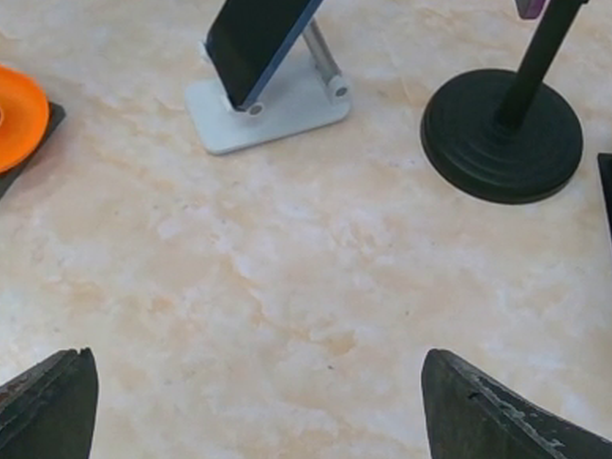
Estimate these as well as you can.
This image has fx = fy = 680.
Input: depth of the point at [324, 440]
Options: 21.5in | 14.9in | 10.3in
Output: 14.9in
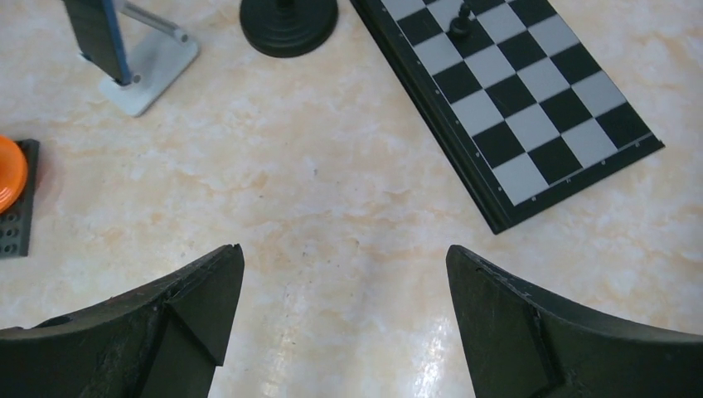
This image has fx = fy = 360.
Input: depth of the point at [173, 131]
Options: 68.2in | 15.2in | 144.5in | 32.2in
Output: 15.2in
